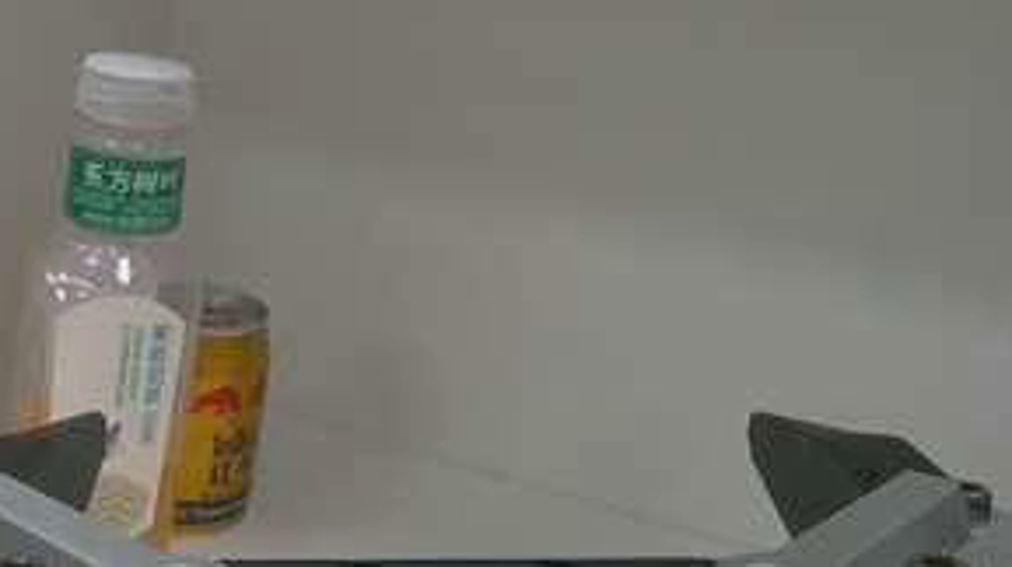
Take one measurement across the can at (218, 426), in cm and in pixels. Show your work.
True size ~ 9.9 cm
Opposite edges: (217, 523), (221, 285)
Apparent size = sqrt((221 - 217)**2 + (523 - 285)**2) = 238 px
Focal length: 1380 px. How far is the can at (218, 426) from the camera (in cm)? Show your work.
Depth = focal length * true size / apparent size = 1380 * 9.9 / 238 = 57.4 cm
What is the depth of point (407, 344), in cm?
68.4
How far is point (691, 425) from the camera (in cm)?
64.1
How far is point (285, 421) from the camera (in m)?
0.698
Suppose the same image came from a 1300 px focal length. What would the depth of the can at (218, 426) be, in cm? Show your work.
Depth = focal length * true size / apparent size = 1300 * 9.9 / 238 = 54.1 cm
